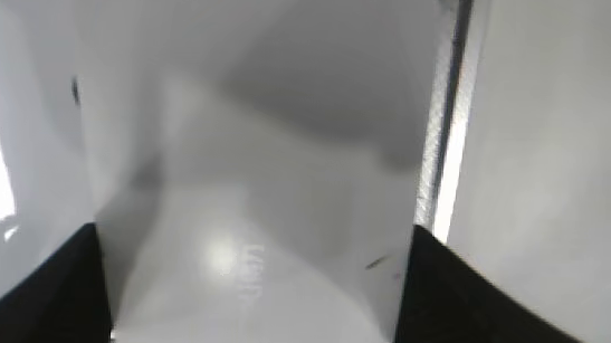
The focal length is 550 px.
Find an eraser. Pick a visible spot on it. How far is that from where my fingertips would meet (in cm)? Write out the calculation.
Where the fingertips would meet: pixel (250, 257), depth ≈ 12.1 cm
Eraser: pixel (254, 175), depth ≈ 9.6 cm
Ahead = object depth − fingertip depth = 9.6 − 12.1 = -2.5 cm
Right of the fingertips ≈ 0.1 cm
Down from the fingertips ≈ -2.0 cm
Total distance = √(ahead² + right² + down²) = √((-2.5)² + 0.1² + (-2.0)²) = 3.2 cm
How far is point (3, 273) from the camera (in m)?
0.218
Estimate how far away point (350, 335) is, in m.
0.115
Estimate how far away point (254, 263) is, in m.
0.104
